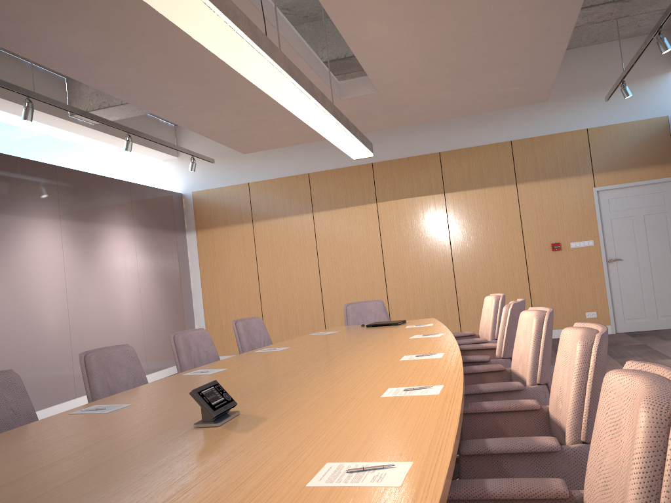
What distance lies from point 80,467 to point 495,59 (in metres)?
4.91

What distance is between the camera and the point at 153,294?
903 centimetres

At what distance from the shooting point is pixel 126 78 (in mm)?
4875

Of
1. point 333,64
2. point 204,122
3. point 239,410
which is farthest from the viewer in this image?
point 333,64

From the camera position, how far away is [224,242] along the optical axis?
10059 mm

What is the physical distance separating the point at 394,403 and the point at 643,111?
7.98 metres

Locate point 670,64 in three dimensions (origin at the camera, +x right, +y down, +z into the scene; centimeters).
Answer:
(480, -268, 833)

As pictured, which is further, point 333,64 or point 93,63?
point 333,64

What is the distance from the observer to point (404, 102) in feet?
21.1

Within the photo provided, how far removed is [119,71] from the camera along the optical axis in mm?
4708

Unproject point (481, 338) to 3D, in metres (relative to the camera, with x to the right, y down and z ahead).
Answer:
(1.19, 0.71, 4.73)

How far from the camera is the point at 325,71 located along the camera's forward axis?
557 centimetres

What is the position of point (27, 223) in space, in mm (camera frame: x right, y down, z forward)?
(-3567, -322, 6723)

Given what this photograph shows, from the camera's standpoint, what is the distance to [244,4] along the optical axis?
151 inches

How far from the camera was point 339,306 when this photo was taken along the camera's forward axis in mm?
9513

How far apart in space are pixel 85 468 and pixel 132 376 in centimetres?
223

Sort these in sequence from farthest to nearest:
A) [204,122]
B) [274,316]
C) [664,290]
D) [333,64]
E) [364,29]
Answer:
[274,316] > [664,290] > [333,64] > [204,122] > [364,29]

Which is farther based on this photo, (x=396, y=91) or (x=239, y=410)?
(x=396, y=91)

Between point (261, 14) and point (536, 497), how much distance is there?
3508mm

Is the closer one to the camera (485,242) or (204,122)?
(204,122)

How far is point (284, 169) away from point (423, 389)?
7.80m

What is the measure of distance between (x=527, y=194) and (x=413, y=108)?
3.00 metres

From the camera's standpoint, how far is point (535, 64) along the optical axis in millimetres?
5651
